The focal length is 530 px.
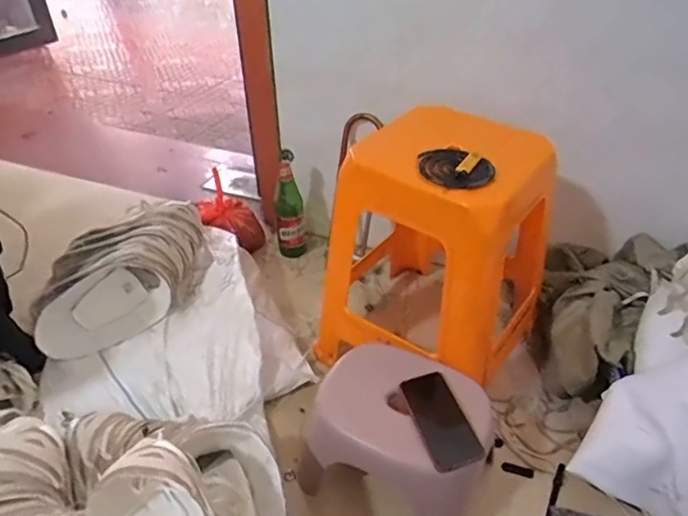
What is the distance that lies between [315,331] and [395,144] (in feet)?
1.71

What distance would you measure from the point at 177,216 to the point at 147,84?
1.68 metres

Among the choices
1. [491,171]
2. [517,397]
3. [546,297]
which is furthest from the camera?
[546,297]

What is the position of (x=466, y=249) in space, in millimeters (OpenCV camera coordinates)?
(192, -13, 824)

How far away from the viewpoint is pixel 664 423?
851mm

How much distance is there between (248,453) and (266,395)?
26.6 cm

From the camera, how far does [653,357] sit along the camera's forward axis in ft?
3.26

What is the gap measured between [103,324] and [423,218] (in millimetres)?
714

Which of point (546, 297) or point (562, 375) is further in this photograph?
point (546, 297)

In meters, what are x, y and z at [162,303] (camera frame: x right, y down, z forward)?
(-0.388, 0.098, 1.189)

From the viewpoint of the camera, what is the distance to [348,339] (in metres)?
1.08

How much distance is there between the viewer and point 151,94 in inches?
98.59

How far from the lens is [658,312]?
102.5cm

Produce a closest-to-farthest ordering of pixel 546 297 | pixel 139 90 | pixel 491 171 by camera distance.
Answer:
pixel 491 171
pixel 546 297
pixel 139 90

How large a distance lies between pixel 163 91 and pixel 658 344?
230.9cm

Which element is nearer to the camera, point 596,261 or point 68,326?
point 68,326

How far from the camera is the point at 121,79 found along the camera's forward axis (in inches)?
104.84

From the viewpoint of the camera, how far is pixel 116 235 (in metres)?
1.20

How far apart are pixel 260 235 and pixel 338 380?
0.68m

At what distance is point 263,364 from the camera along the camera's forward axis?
1095 mm

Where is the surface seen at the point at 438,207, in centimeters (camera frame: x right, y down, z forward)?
(14.2, -7.6, 79.2)

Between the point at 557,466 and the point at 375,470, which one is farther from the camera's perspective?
the point at 557,466

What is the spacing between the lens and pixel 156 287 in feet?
3.87
